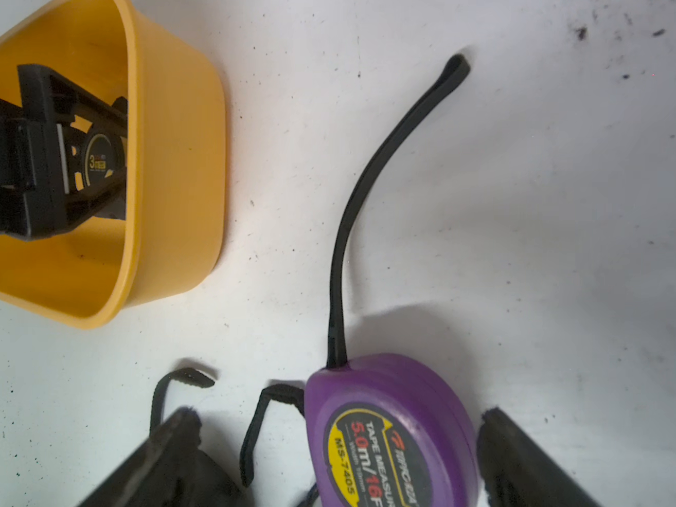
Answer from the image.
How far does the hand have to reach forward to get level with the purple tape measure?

1.8 cm.

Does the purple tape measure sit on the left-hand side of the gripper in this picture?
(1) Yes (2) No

(2)

